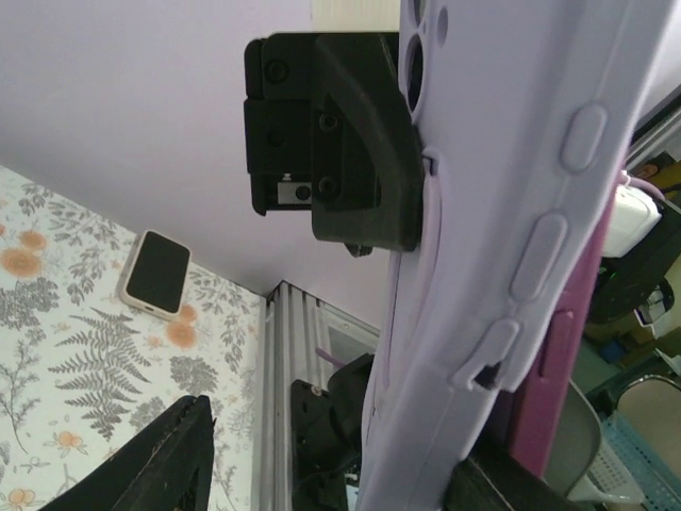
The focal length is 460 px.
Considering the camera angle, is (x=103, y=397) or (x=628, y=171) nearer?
(x=103, y=397)

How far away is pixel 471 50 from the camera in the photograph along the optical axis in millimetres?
71

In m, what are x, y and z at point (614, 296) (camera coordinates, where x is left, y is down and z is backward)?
(-0.237, 0.036, -0.417)

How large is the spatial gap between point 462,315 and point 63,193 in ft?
2.28

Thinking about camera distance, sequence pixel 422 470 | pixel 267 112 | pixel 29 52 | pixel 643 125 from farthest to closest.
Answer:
pixel 643 125, pixel 29 52, pixel 267 112, pixel 422 470

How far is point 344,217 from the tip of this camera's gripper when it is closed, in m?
0.06

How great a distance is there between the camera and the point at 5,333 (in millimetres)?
412

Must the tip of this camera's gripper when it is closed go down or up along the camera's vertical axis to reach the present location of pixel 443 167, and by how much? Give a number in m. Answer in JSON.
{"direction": "up", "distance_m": 0.049}

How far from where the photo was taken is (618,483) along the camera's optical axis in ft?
3.66

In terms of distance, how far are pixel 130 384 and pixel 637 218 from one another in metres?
0.49

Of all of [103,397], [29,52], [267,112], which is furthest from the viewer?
[29,52]

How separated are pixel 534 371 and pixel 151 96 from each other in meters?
0.64

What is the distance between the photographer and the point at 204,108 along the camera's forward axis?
61.2 cm

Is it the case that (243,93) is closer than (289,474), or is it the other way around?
(289,474)

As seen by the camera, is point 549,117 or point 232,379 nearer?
point 549,117

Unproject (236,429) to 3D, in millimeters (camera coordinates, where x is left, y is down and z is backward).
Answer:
(118, 197, -515)

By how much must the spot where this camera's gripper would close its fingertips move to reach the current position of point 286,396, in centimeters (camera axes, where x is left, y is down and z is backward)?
(6.5, 14.7, -49.3)

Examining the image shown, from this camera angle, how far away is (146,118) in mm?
609

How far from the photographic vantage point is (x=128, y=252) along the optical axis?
59.9cm

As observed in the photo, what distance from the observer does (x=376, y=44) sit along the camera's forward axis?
13.1 cm

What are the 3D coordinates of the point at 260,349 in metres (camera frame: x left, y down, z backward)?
(0.114, 0.132, -0.640)

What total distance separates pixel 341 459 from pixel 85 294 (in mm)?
342

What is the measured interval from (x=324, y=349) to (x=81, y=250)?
374 mm

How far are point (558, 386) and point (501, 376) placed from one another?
0.042ft

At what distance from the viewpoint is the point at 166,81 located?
0.59 m

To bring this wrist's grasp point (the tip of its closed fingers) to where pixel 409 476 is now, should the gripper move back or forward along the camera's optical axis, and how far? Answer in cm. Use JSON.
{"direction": "back", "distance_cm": 1.8}

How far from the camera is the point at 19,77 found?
21.91 inches
